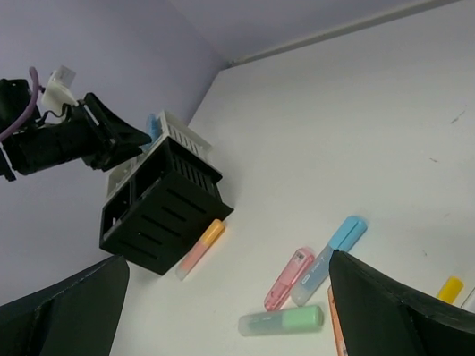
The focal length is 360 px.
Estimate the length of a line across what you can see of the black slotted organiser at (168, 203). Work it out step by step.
Physical size ≈ 14.9 cm
Edges: (128, 181), (194, 242)
Apparent size = √((194 - 128)² + (242 - 181)²) = 90 px
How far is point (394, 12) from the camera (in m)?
0.536
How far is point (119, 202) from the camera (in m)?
0.621
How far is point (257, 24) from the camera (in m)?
0.746
